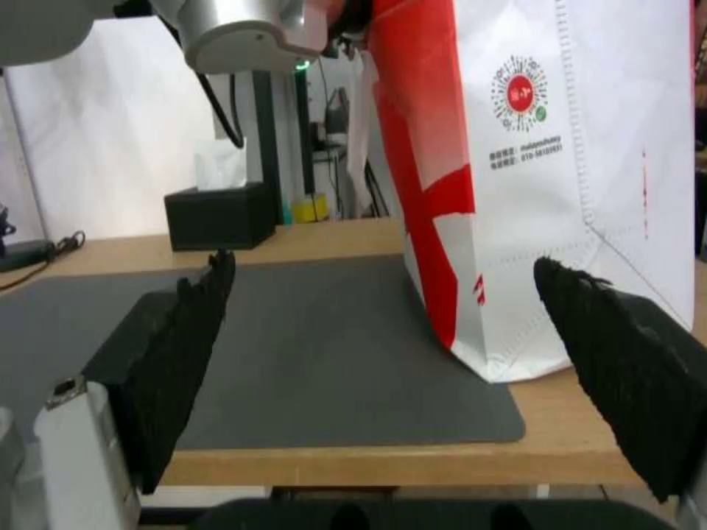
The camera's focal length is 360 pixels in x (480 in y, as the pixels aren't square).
Can you tell how far the bag near (590, 184) is from the camera, in cm? Roughly is fine. Close to 31 centimeters.
Based on this photo, what's the distance between the bag near (590, 184) and the surface at (526, 418), in cm? Roughly is fine. Best guess: 16 centimeters.
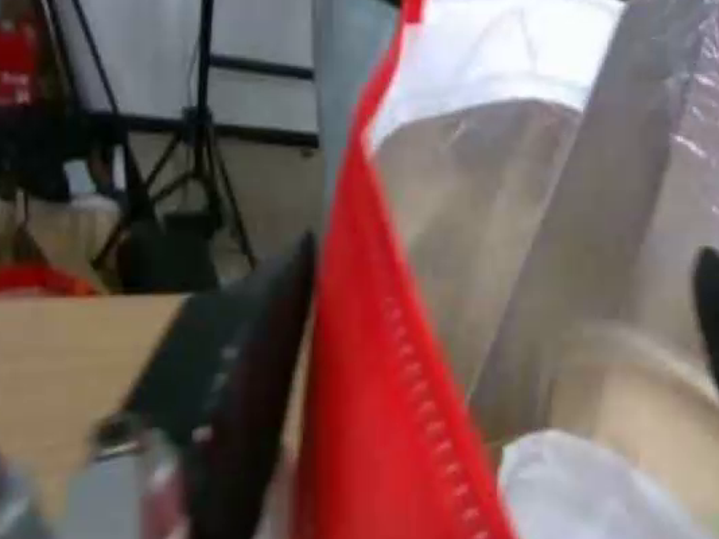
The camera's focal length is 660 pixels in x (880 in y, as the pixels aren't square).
Can you tell how far the surface at (62, 256) is from the camera, in cm? Roughly is fine. Close to 177 centimeters.
Based on this photo, what's the distance between the surface at (47, 232) and the surface at (88, 127), in cm? Roughly is fine. Best guess: 49 centimeters.
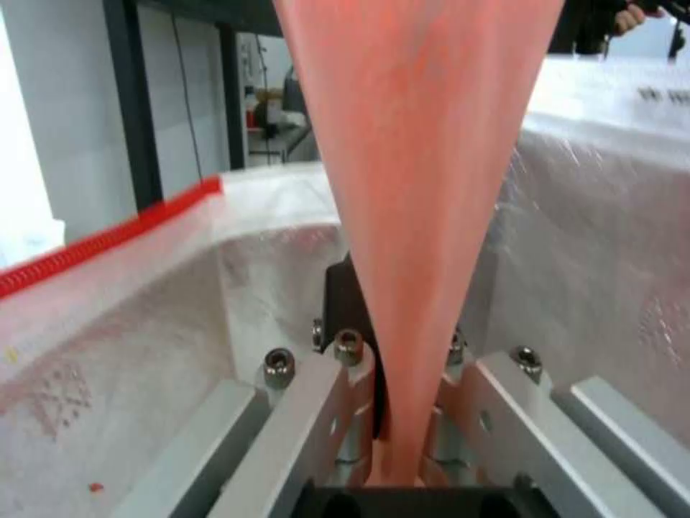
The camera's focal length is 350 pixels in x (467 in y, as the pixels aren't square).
Can you tell how far the surface at (236, 158) is from the camera, in cm? Roughly is fine. Close to 119 centimeters.
Based on this photo, what's the distance between the surface at (534, 214) and the surface at (571, 251), in cm? Roughly is fine. Best guess: 3 centimeters.
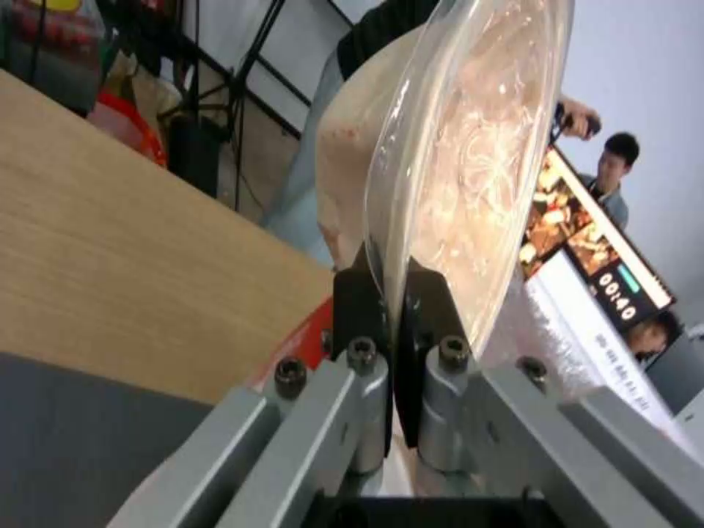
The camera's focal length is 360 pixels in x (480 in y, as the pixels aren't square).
Can you tell how far the surface at (415, 322) is from the camera, in cm? Roughly is fine. Close to 11 centimeters.
Based on this photo, what's the distance between the surface at (193, 274) and the bowl near (470, 146), in cm? Roughly is fine. Best guess: 38 centimeters.
